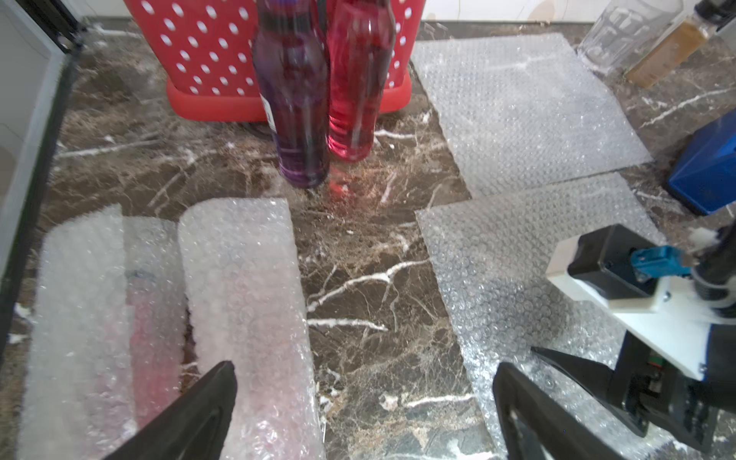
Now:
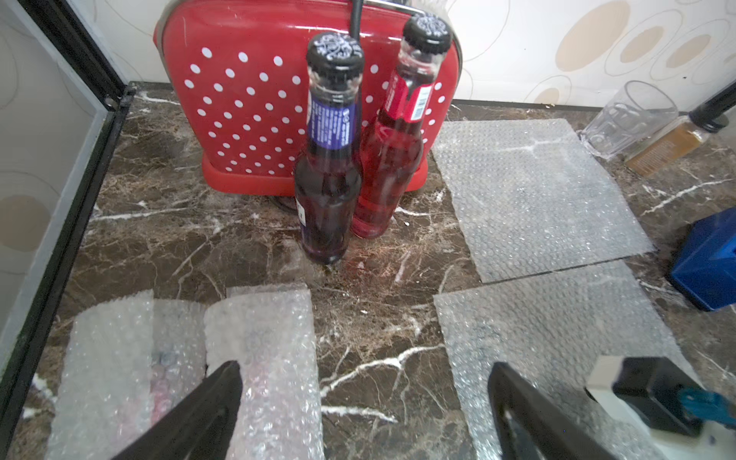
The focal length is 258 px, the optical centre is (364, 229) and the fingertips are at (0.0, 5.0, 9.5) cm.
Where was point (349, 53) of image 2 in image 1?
out of view
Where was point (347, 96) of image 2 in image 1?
out of view
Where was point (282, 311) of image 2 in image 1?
[257, 216]
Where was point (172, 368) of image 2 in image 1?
[150, 280]
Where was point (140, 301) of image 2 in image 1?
[107, 215]
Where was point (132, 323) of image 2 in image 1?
[100, 235]
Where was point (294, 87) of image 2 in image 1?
out of view
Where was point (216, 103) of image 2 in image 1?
out of view
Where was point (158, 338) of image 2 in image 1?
[131, 251]
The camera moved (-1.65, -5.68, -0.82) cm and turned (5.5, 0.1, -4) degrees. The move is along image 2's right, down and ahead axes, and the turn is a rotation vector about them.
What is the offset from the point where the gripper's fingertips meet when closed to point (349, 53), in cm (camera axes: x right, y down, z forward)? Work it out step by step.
Match in image 1: out of view, so can't triangulate
Estimated depth ~ 11.9 cm
Right of the camera ~ -0.7 cm
Down from the camera ~ -7.6 cm
From the fingertips = (right, down, depth) - fingertips = (-0.7, -7.6, 11.9) - (0.0, 5.0, 9.5) = (-0.7, -12.6, 2.4) cm
Between the fingers? no
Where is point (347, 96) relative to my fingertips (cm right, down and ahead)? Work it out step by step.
Match in image 1: out of view, so can't triangulate
Estimated depth ~ 12.9 cm
Right of the camera ~ -0.9 cm
Down from the camera ~ -6.3 cm
From the fingertips = (right, down, depth) - fingertips = (-0.9, -6.3, 12.9) - (0.0, 5.0, 9.5) = (-0.9, -11.3, 3.4) cm
Between the fingers? no
